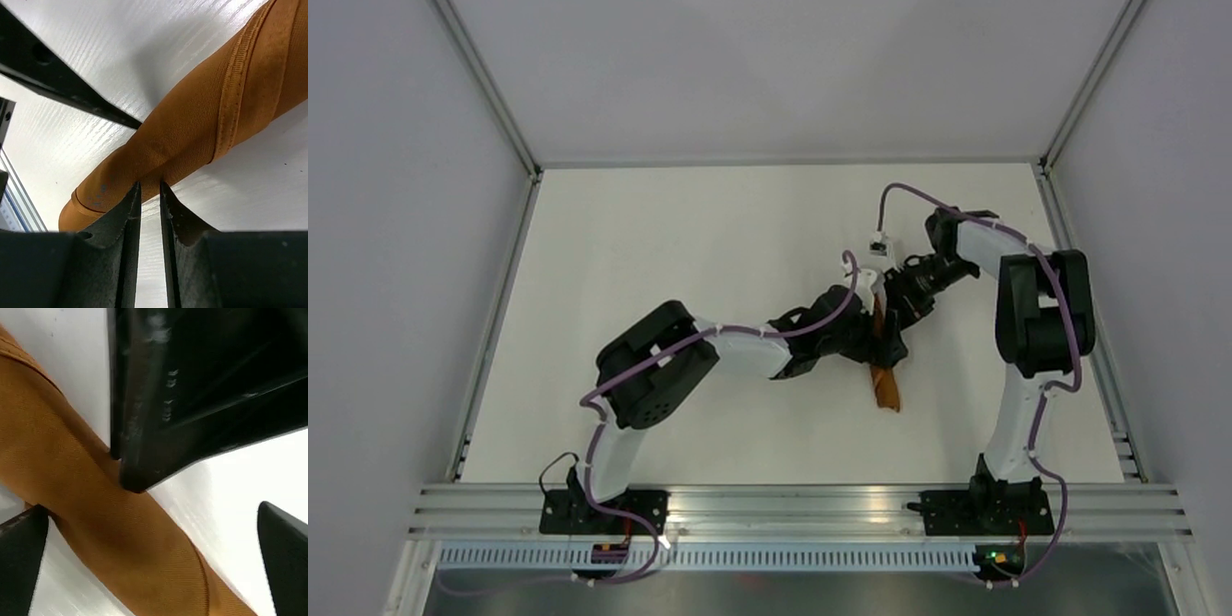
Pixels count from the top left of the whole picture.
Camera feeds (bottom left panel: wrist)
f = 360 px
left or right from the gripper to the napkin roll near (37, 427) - Left
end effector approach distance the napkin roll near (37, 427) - 12 mm
